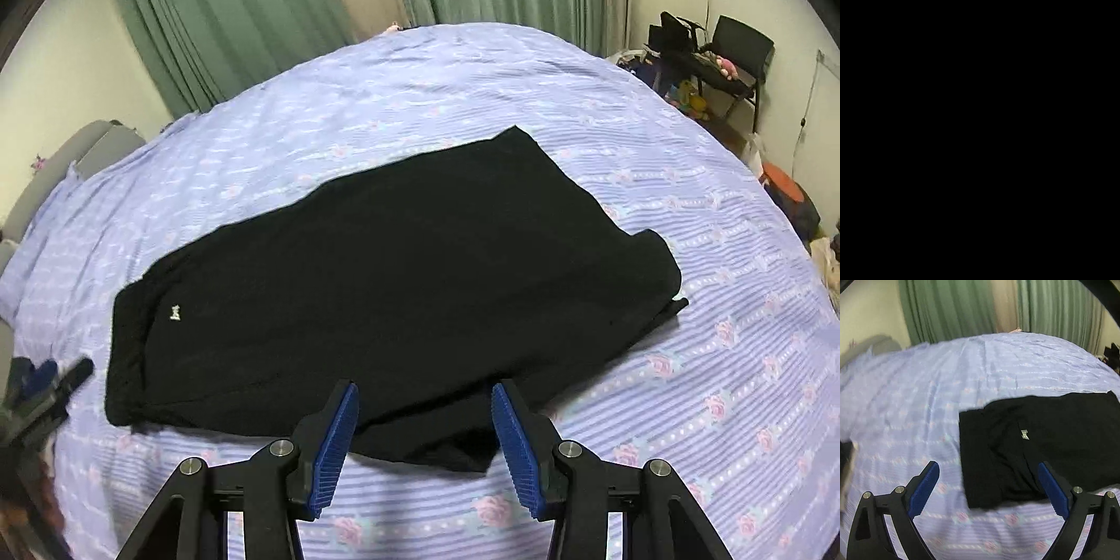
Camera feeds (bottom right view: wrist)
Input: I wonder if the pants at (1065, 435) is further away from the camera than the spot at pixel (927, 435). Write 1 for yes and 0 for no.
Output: 0
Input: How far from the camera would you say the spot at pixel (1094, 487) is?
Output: ~11.6 cm
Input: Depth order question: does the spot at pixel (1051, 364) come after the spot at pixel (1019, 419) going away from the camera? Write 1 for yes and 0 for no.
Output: 1
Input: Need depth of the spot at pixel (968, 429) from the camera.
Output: ~20.1 cm
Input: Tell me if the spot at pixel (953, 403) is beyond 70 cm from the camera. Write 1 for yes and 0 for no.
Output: 0
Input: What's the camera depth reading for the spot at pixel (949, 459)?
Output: ~20.0 cm
